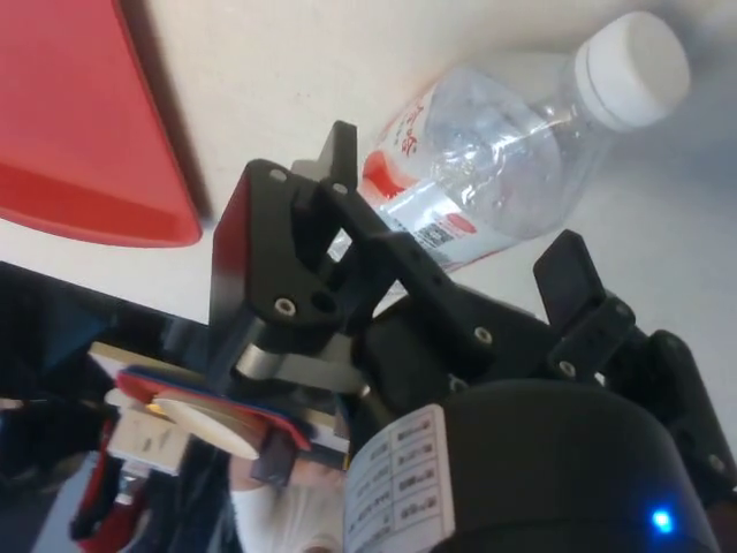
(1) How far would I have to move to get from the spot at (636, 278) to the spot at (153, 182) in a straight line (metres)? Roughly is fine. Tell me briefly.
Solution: The estimated distance from the spot at (153, 182) to the spot at (636, 278) is 0.29 metres.
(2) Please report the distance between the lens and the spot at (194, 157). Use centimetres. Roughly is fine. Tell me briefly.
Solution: Relative to the camera, the spot at (194, 157) sits at a depth of 40 centimetres.
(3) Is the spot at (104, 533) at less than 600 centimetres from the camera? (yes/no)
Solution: yes
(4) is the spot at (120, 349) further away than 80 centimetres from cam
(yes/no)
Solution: yes
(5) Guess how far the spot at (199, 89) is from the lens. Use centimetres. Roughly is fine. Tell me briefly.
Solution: From where the picture was taken, the spot at (199, 89) is about 34 centimetres away.
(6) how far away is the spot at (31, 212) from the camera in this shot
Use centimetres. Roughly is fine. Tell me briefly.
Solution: The spot at (31, 212) has a depth from the camera of 48 centimetres.
